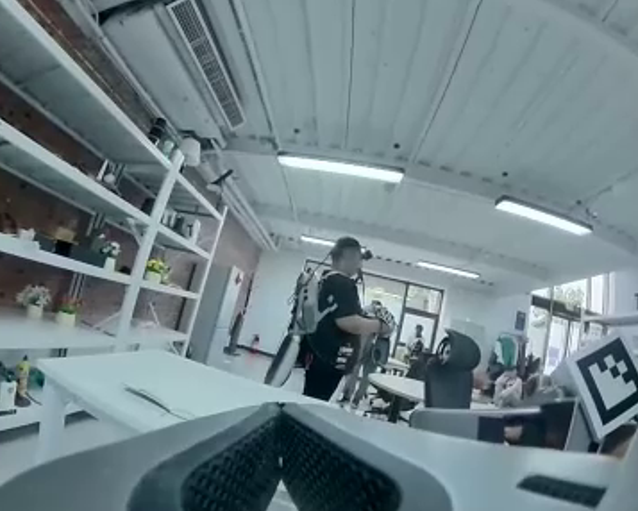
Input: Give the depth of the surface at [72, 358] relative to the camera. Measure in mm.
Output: 555 mm
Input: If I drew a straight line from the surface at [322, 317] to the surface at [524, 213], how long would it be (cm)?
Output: 231.7 cm
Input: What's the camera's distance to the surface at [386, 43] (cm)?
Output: 161.9 cm
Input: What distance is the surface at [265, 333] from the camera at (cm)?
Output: 518.0 cm
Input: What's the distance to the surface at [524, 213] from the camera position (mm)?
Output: 2432 mm
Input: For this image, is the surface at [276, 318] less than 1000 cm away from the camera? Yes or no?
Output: yes
